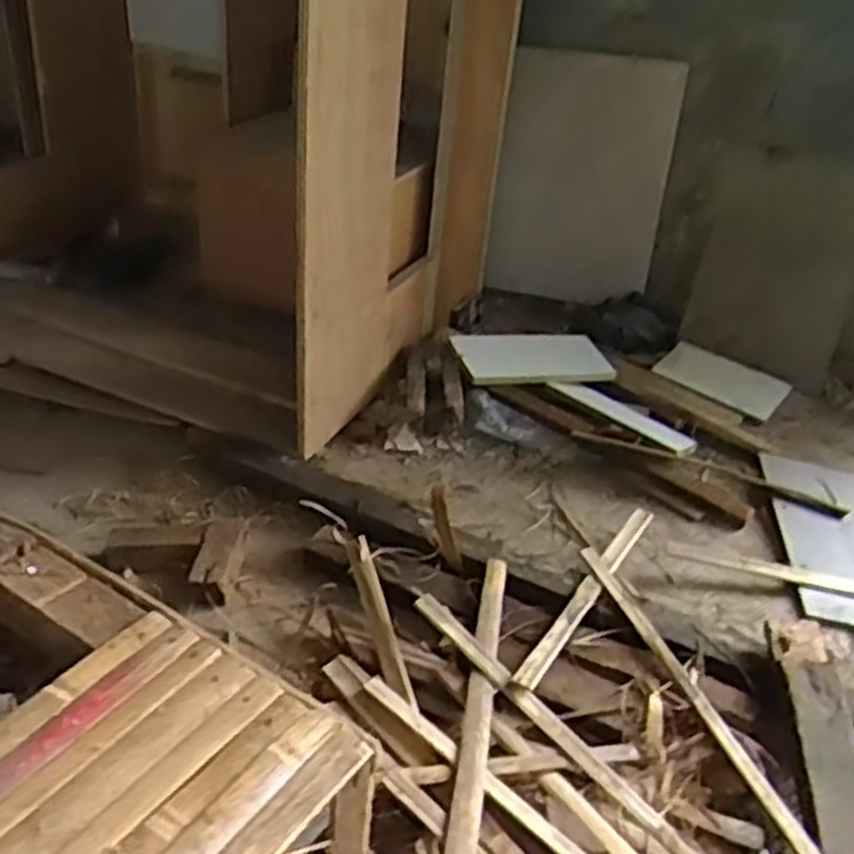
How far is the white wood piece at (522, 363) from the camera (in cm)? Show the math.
Endpoints: (459, 359), (607, 359)
True size ≈ 27.0 cm
Size in pixels = 607 − 459 = 148 px
Focal length ≈ 890 px
Depth = focal length × true size ÷ size in pixels = 890 × 27.0 ÷ 148 = 162.4 cm
